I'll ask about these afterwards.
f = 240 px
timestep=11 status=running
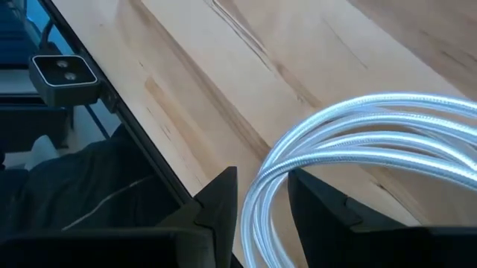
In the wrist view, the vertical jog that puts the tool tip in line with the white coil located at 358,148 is 0.9 cm up.
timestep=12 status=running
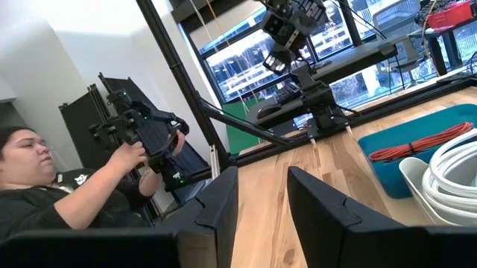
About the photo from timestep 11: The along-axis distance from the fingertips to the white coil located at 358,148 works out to 0.9 cm.
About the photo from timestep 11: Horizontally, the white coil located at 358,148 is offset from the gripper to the right.
